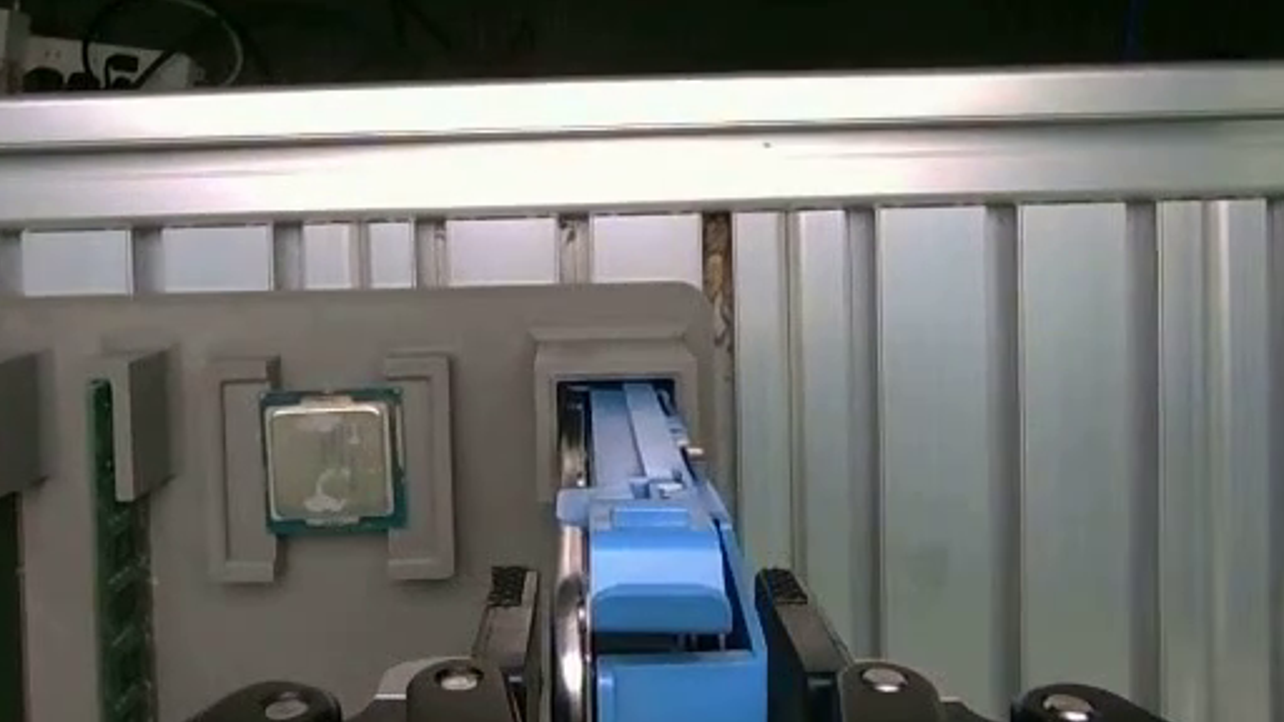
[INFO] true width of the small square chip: 3 centimeters.
